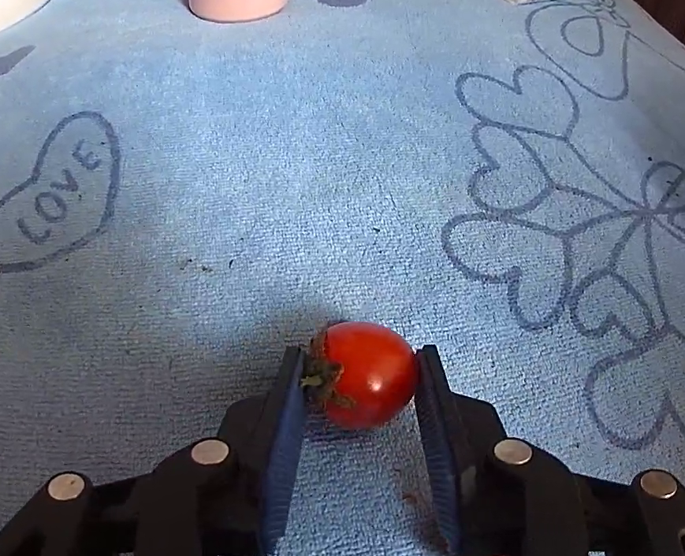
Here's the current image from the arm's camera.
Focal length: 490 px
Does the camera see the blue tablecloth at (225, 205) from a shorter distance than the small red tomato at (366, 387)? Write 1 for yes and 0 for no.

0

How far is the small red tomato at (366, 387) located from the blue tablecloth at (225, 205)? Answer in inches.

~3.5 in

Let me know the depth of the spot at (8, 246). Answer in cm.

~14.3 cm

